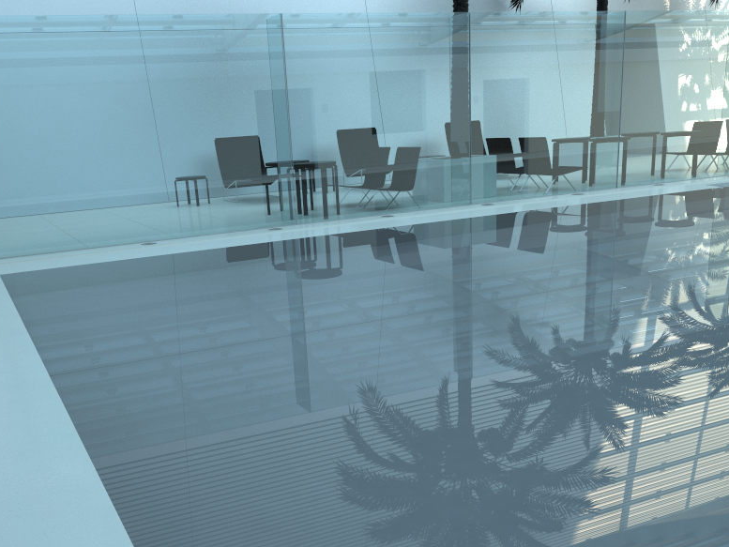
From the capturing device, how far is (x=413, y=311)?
19.8 ft

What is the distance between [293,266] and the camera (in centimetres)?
828

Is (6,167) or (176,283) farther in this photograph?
(6,167)

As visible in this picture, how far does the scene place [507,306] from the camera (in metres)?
6.04

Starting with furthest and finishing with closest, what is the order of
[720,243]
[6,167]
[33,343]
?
[6,167]
[720,243]
[33,343]

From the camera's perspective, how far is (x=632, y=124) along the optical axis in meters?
13.9

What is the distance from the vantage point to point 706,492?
2916 mm

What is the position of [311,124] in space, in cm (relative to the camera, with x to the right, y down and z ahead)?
(-72, -196, 1134)

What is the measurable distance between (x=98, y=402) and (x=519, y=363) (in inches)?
91.4

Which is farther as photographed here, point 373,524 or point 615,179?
point 615,179

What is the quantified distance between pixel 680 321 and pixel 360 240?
16.5 feet

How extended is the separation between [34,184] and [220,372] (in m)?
6.17

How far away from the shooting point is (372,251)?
29.4ft

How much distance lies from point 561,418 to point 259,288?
4008 millimetres

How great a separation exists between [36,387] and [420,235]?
19.9ft

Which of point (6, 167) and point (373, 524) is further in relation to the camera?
point (6, 167)

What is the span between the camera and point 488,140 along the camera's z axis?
1266cm

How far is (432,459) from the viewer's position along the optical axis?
3.32 m

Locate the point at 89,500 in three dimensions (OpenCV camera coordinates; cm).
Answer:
(-107, 88, 306)

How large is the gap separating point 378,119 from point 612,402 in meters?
8.41

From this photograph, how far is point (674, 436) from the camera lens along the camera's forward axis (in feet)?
11.3

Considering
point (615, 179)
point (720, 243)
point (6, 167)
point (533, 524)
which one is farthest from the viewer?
point (615, 179)

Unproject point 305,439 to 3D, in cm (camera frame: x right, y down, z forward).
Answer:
(-26, 74, 361)
